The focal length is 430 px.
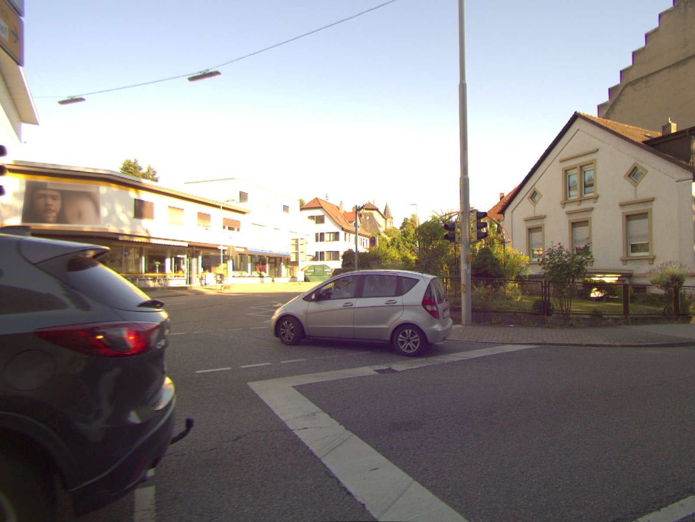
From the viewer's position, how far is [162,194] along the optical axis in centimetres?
3264

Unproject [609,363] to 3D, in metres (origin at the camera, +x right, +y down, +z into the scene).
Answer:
(4.62, 1.73, 7.30)

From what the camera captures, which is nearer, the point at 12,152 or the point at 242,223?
the point at 12,152

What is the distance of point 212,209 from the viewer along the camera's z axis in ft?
124

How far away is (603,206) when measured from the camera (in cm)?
2145

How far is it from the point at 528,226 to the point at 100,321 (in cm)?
2711

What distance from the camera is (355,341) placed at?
830 centimetres

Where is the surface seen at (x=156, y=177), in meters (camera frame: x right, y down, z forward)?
(-29.72, -12.51, 68.33)

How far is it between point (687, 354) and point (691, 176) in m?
13.8

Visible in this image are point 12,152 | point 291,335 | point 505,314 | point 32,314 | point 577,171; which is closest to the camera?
point 32,314

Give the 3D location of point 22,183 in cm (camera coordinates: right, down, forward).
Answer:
(-1888, -432, 2588)

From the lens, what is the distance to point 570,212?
2330cm

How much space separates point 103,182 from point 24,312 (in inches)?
1178

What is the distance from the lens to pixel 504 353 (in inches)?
329

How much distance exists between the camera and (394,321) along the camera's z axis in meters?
7.97

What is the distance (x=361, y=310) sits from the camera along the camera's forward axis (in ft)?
27.0

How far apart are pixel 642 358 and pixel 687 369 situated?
3.84ft

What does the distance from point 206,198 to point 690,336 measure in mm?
33821

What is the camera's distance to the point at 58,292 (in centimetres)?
213

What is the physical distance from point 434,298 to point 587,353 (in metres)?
3.32

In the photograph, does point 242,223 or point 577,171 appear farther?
point 242,223

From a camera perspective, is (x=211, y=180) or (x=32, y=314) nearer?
(x=32, y=314)

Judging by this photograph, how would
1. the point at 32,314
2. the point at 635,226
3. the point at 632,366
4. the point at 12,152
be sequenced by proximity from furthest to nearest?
the point at 12,152
the point at 635,226
the point at 632,366
the point at 32,314
